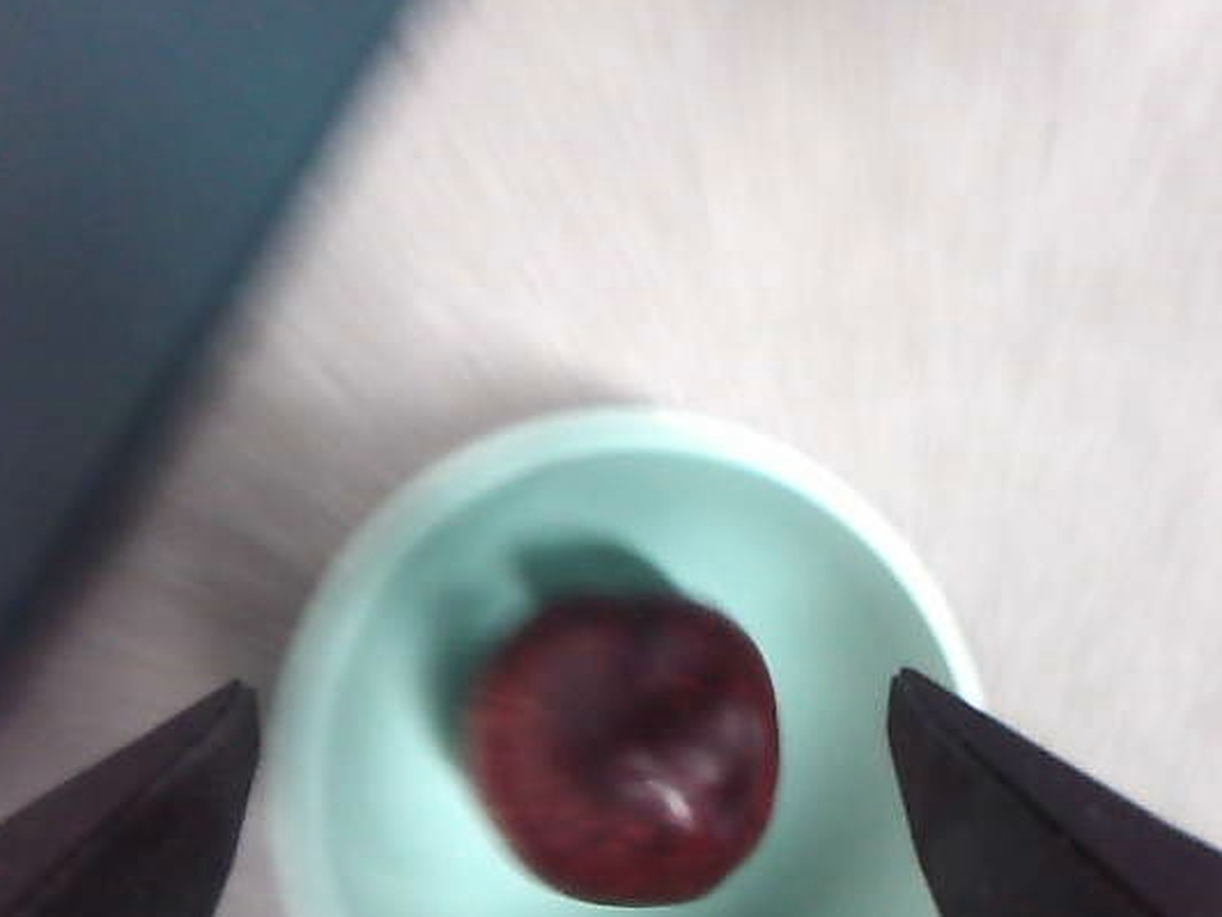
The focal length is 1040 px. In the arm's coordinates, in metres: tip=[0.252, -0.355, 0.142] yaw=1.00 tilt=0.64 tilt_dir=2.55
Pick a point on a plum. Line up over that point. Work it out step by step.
Plum: at (623, 750)
Where the gripper would land: (581, 722)
Error right in the image ≈ 0.007 m
Error up in the image ≈ -0.005 m
Image right, in the arm's axes = (cos(yaw), sin(yaw)) = (cos(1.00), sin(1.00)) = (0.540, 0.841)
Image up, in the arm's axes = (-sin(yaw), cos(yaw)) = (-0.841, 0.540)
Move = error right * image right + error up * image up = 0.007 * (0.540, 0.841) + (-0.005) * (-0.841, 0.540) = (0.008, 0.003) m
Target = tip + move = (0.252, -0.355) + (0.008, 0.003) = (0.260, -0.352) m
Distance to move = sqrt(0.008^2 + 0.003^2) = 0.009 m
Lined up before moving (within 0.02 m)? 0.009 < 0.02, so yes
